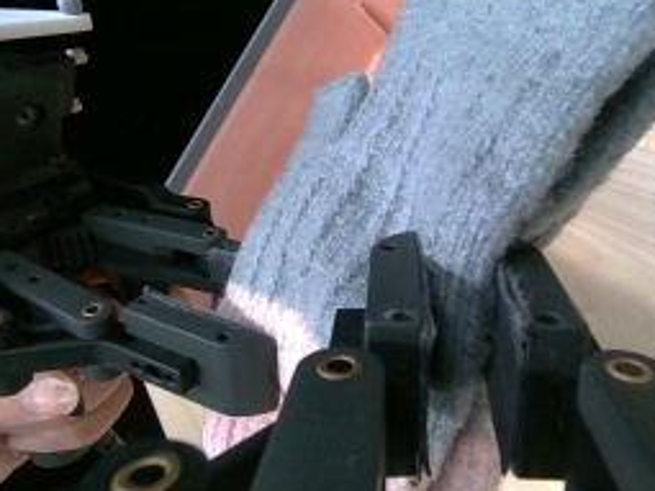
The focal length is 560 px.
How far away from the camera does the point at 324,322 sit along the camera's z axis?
11.7 cm

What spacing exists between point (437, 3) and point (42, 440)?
0.200 metres

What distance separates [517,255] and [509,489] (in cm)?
17.3

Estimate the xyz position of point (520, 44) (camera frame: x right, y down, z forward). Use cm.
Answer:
(3.4, -3.5, 9.4)

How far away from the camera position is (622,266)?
224 mm

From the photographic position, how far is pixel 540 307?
74 mm

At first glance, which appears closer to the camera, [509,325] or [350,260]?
[509,325]

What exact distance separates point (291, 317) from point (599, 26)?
0.278 feet

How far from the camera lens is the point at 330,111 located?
15.6 cm

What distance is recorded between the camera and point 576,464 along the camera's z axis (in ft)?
0.227

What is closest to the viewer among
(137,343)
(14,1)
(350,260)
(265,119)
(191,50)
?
(350,260)

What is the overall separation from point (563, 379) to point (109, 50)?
0.971 metres

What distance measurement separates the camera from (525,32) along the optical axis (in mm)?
94

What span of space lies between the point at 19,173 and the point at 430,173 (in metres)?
0.153

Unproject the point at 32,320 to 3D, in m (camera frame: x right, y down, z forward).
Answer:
(-0.078, 0.020, 0.160)

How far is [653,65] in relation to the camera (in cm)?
7.9

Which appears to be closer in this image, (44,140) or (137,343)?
(137,343)

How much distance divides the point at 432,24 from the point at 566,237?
15.6 cm

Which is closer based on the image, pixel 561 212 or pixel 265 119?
pixel 561 212

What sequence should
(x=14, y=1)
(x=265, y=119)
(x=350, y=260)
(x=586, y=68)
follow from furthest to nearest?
1. (x=14, y=1)
2. (x=265, y=119)
3. (x=350, y=260)
4. (x=586, y=68)

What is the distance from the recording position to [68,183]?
204mm

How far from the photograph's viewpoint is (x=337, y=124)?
14.8 cm

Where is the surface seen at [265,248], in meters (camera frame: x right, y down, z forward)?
(-0.015, 0.001, 0.148)
